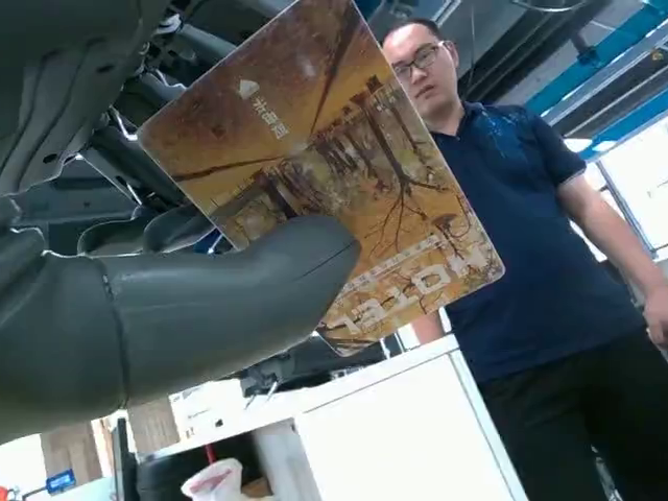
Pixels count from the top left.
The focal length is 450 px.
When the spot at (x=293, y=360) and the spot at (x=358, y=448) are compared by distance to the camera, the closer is the spot at (x=358, y=448).
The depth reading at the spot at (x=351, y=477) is 0.37 m.
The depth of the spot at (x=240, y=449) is 0.87 m.
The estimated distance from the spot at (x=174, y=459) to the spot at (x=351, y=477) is 0.68 m.
